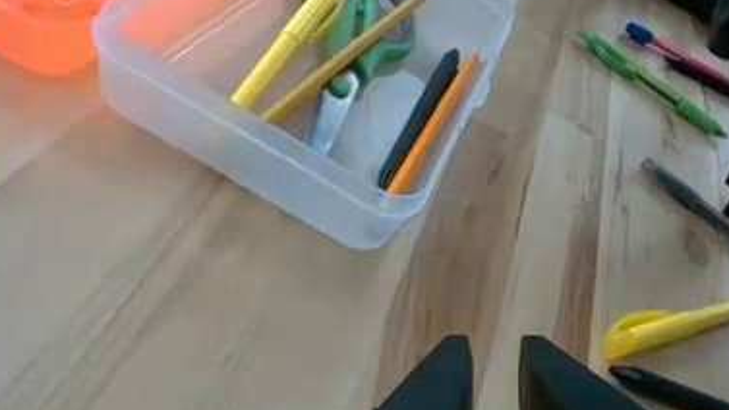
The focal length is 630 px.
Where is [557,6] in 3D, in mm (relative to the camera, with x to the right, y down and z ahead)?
(161, -164, 518)

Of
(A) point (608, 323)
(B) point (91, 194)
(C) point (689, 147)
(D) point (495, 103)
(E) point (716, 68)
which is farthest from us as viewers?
(E) point (716, 68)

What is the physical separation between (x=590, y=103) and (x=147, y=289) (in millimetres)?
321

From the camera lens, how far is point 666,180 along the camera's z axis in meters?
0.376

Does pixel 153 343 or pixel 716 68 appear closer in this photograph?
pixel 153 343

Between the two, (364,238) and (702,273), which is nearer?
(364,238)

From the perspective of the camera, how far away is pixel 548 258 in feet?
0.956

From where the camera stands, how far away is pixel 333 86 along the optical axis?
30.5 cm

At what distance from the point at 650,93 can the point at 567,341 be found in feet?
0.944

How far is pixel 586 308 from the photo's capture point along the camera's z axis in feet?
0.903

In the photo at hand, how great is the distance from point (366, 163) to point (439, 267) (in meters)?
0.061

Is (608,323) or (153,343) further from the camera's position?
(608,323)

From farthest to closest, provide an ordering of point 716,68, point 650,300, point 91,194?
point 716,68 → point 650,300 → point 91,194

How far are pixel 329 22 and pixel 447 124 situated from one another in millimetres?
83

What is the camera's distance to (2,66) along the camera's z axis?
26.0 cm

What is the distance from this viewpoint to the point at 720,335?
0.295 metres

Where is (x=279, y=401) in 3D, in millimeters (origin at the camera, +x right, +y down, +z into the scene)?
(-27, 62, 198)

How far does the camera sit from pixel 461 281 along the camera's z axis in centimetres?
26.1

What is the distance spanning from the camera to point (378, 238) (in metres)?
0.244

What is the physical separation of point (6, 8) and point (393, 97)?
16.7 cm

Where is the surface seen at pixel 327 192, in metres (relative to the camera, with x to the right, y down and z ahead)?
(-0.013, -0.004, 0.233)

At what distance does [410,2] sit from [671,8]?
0.425m

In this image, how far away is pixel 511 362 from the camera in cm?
23.9
